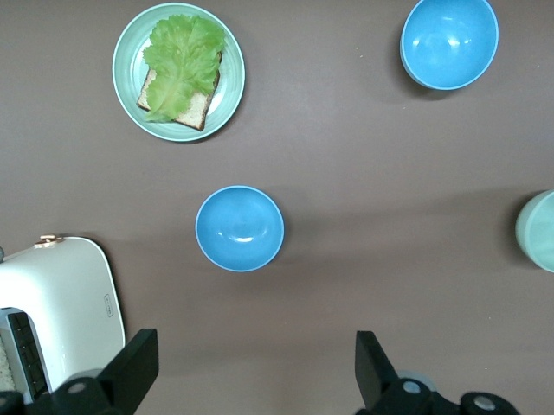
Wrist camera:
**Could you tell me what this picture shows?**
It looks down on a grey-brown surface with a slice of bread topped with lettuce on a plate, two blue bowls, a pale green bowl-like container, a white appliance that looks like a toaster, and black gripper fingers at the bottom edge.

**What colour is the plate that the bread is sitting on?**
The plate is a pale mint green.

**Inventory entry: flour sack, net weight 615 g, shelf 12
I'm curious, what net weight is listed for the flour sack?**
615 g

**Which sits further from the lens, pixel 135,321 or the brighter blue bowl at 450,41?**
Pixel 135,321.

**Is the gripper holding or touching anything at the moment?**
No, the gripper doesn't appear to be holding anything.

